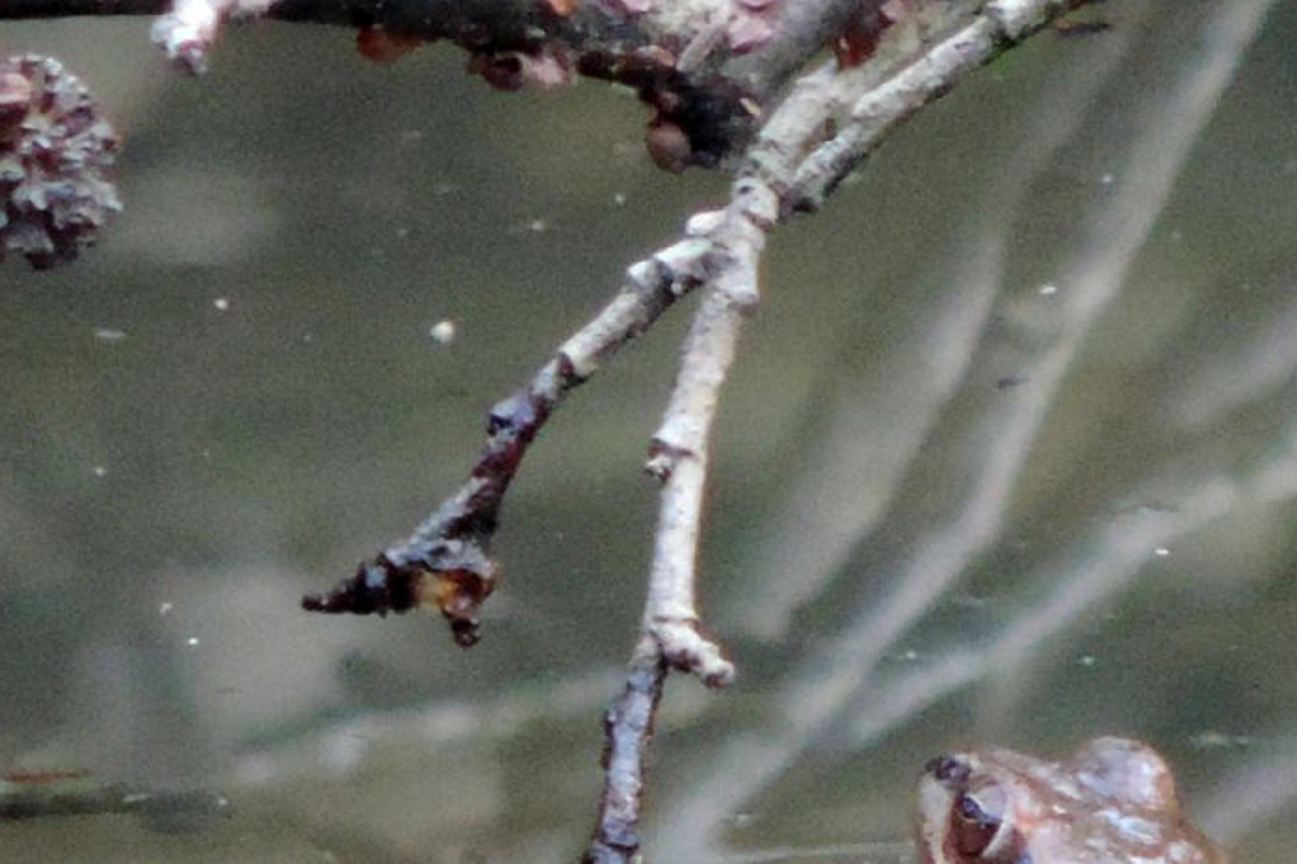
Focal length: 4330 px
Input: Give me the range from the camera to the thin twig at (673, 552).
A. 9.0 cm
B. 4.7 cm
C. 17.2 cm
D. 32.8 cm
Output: D
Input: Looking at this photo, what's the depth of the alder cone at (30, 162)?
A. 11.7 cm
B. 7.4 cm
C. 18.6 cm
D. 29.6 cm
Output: D
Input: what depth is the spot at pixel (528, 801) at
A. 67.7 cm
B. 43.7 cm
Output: B
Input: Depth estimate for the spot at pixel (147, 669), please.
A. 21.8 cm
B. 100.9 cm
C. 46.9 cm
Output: C
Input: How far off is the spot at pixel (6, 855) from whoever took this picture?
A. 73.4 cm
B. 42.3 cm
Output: B
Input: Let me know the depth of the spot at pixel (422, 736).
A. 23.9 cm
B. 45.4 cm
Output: B
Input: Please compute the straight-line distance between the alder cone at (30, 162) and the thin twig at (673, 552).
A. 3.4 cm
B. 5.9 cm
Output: B
